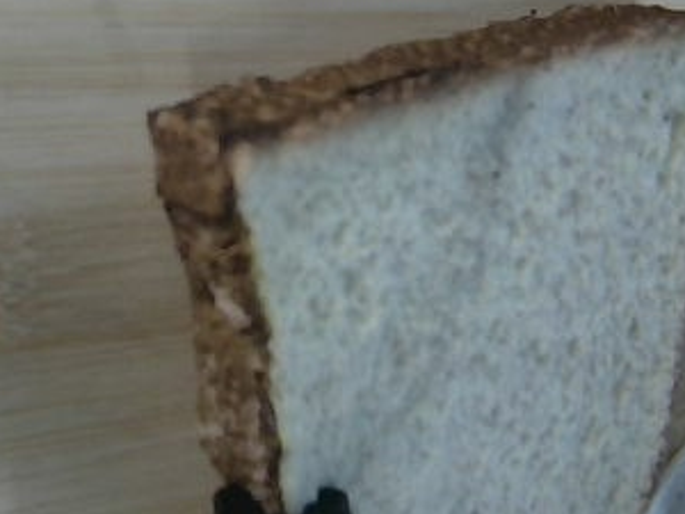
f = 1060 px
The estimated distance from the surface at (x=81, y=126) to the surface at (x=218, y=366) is 0.04 m.
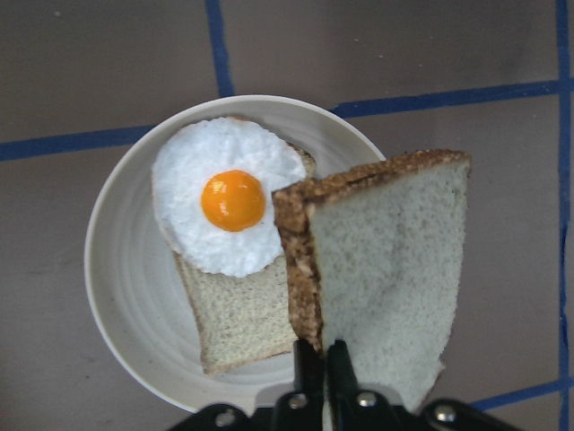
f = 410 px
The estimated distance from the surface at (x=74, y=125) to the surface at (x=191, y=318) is 0.13 m.
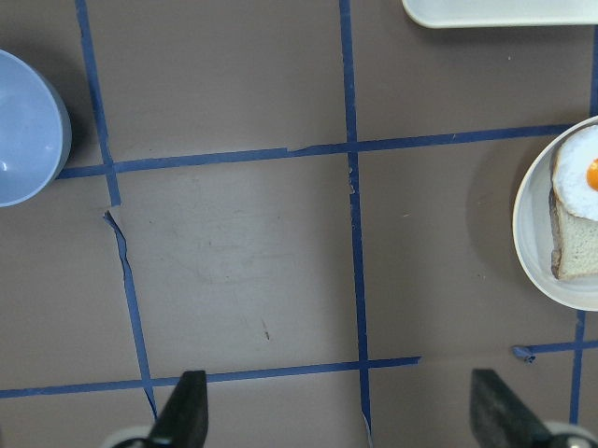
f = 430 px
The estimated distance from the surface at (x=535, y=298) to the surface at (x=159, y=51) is 0.46 m.
